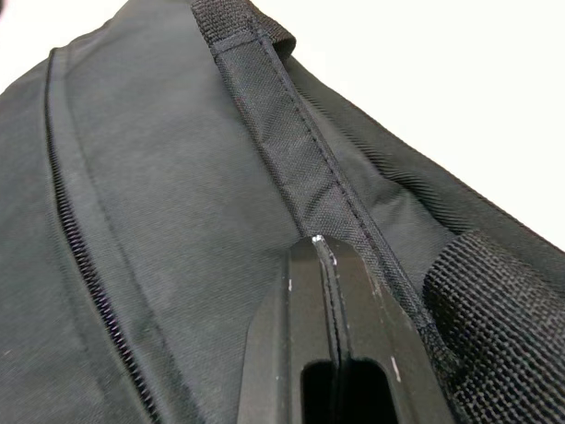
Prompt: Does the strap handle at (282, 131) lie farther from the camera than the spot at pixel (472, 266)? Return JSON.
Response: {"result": true}

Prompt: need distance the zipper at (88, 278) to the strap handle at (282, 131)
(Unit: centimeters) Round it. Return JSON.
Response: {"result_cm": 7}

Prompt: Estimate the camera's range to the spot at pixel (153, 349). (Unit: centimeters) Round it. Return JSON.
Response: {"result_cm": 9}

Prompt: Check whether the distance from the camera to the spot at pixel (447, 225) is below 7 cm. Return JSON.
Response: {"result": false}

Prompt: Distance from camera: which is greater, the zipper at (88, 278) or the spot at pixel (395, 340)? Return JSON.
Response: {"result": "zipper at (88, 278)"}

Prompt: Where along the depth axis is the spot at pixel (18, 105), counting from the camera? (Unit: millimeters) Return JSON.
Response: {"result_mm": 168}

